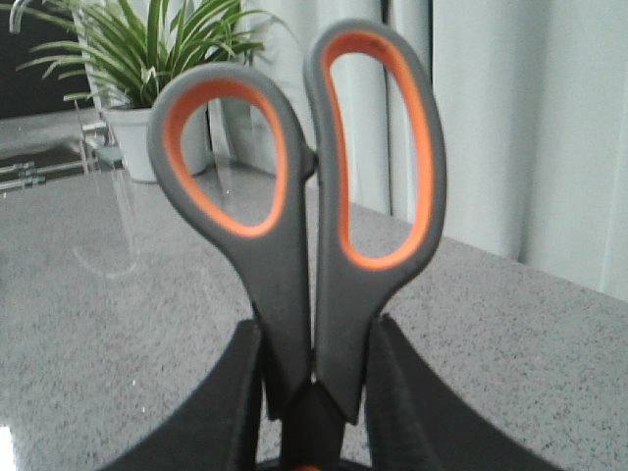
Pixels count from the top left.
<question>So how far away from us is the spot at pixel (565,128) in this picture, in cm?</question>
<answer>44.7 cm</answer>
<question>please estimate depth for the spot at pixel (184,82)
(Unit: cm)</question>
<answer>12.6 cm</answer>
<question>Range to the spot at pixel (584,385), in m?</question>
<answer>0.316 m</answer>
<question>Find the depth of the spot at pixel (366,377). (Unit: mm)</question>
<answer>105 mm</answer>
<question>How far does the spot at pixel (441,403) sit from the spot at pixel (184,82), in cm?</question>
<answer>9.8 cm</answer>
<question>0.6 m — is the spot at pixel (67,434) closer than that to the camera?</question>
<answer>yes</answer>
